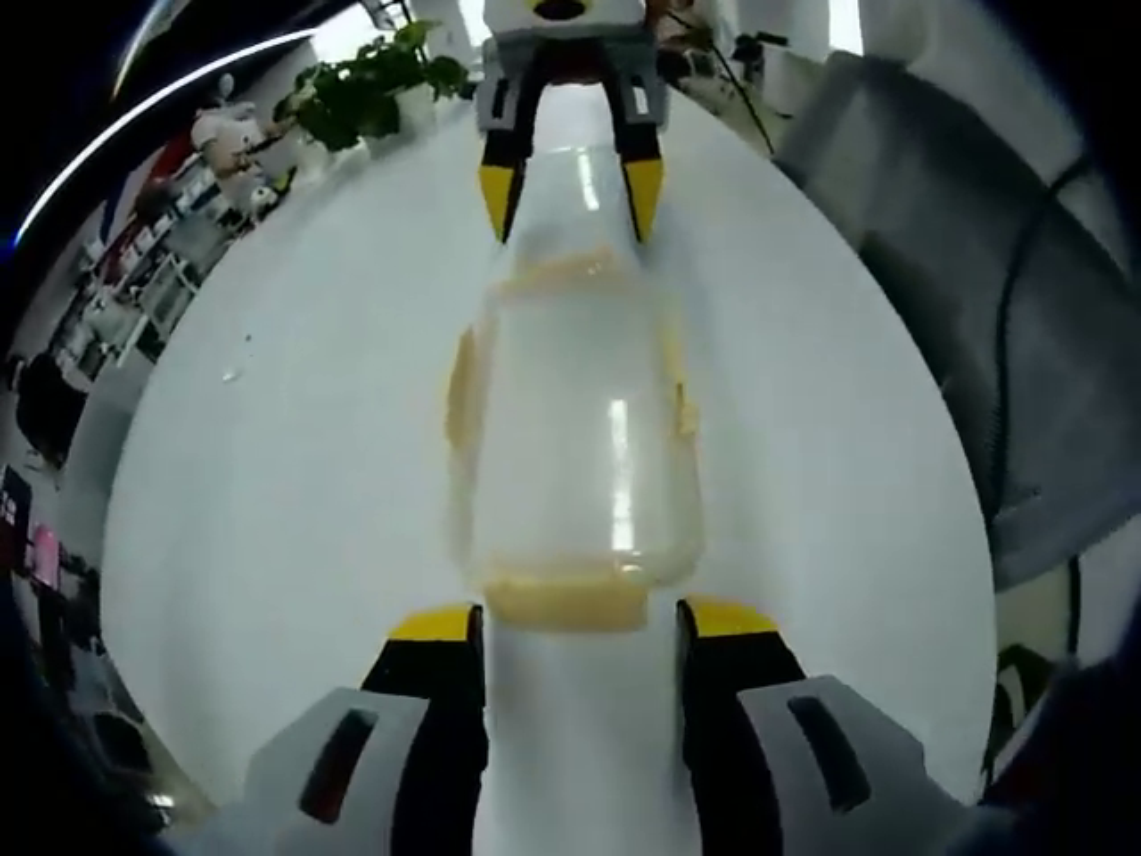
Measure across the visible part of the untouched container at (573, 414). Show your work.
Physical size ≈ 12.1 cm
Opposite edges: (451, 449), (695, 436)
Size in pixels = sqrt((695 - 451)^2 + (449 - 436)^2) = 244 px
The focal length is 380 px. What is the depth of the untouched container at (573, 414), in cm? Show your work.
Distance from the camera = focal length * physical size / size in pixels = 380 * 12.1 / 244 = 18.8 cm
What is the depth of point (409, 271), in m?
0.27
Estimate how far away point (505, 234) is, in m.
0.20
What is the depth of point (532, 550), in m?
0.16
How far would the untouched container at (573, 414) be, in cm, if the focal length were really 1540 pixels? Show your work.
Distance from the camera = focal length * physical size / size in pixels = 1540 * 12.1 / 244 = 76.4 cm
